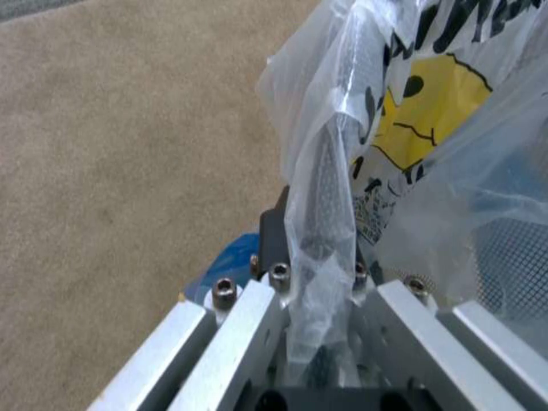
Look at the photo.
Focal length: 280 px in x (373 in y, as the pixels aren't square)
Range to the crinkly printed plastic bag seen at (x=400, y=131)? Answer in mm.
The camera is 192 mm from the crinkly printed plastic bag seen at (x=400, y=131).
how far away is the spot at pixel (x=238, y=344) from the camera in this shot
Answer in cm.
About 7.1 cm from the camera.
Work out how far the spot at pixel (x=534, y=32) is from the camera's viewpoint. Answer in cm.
I'd say 13.9 cm.
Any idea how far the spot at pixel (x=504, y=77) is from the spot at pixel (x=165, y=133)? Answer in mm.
My estimate is 529 mm.
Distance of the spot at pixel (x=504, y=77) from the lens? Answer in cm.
It's 15.4 cm away.
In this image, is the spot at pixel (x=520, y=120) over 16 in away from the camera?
No
